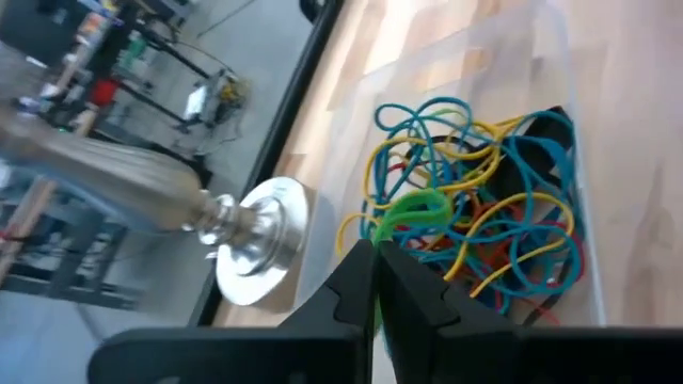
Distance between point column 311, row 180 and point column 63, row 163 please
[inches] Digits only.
8.2

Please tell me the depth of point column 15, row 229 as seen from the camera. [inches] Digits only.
95.7

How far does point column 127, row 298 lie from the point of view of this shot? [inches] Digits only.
108.0

